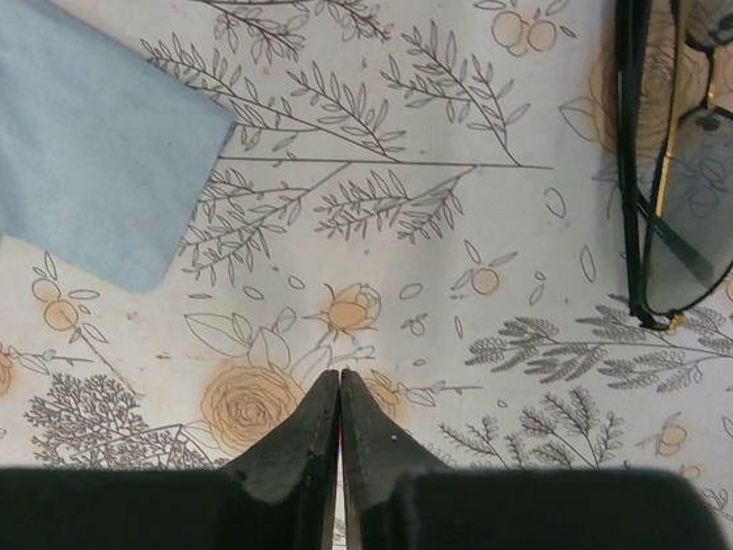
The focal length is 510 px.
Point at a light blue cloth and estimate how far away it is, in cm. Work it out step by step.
Pixel: (73, 149)
Edges: (0, 230), (91, 28)
Size in the image = √((91 − 0)² + (230 − 28)²) = 222 px
True size ≈ 7.4 cm
Distance from the camera = focal length × true size / size in the image = 510 × 7.4 / 222 = 17.0 cm
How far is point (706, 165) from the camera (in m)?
0.161
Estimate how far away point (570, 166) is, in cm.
16.3
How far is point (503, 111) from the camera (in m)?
0.158
